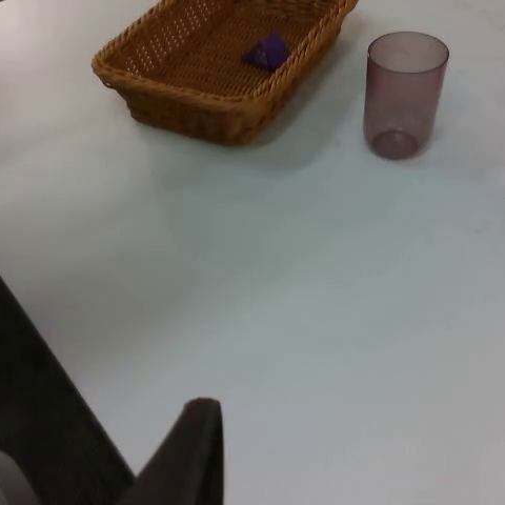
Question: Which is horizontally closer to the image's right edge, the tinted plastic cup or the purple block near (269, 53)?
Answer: the tinted plastic cup

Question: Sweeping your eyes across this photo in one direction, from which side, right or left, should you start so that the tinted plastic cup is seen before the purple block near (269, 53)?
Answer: right

